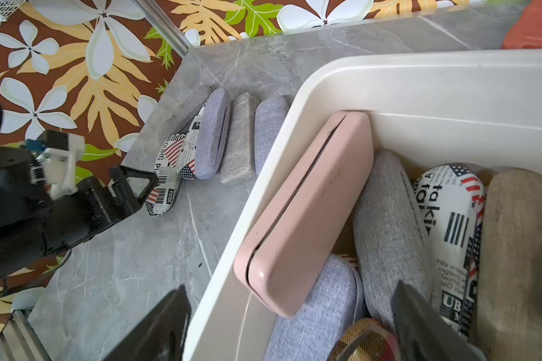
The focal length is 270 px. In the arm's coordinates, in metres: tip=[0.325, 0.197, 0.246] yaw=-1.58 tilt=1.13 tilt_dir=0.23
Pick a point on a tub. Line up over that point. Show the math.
Tub: at (478, 81)
Spot straight below the gripper: (356, 326)
Gap right in the picture ≈ 0.111 m
Gap up in the picture ≈ 0.126 m
Picture right, in the arm's axes = (cos(yaw), sin(yaw)) = (cos(-1.58), sin(-1.58)) = (-0.009, -1.000)
Picture up, in the arm's axes = (-sin(yaw), cos(yaw)) = (1.000, -0.009)
Move = gap right · picture right + gap up · picture up = 0.111 · (-0.009, -1.000) + 0.126 · (1.000, -0.009) = (0.125, -0.112) m
Goal = tip + move = (0.325, 0.197) + (0.125, -0.112) = (0.450, 0.085) m
Distance to move = √(0.125² + (-0.112)²) = 0.168 m
Lined up to begin with (within 0.02 m)? 0.168 ≥ 0.02, so no
